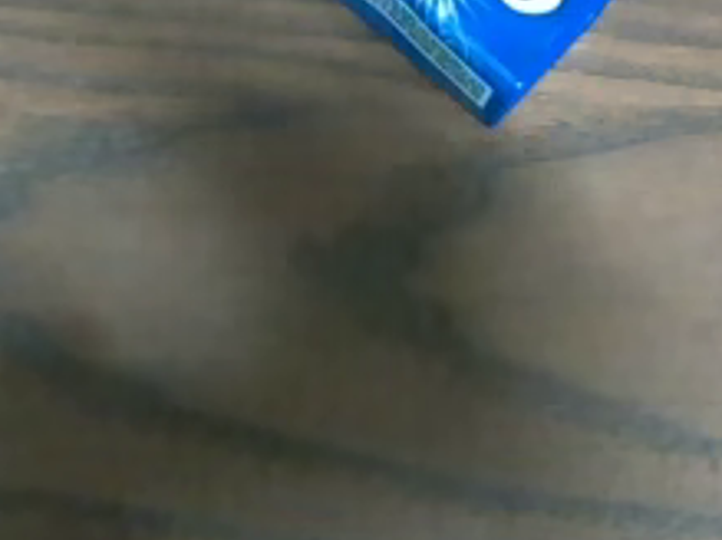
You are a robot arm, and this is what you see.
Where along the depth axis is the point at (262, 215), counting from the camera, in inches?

8.2 in

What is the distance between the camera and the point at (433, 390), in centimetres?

20.5 cm

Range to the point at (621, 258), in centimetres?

21.6 cm

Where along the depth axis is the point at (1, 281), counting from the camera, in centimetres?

19.9 cm

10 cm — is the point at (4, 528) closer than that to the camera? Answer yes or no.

no

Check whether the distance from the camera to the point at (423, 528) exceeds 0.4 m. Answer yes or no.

no

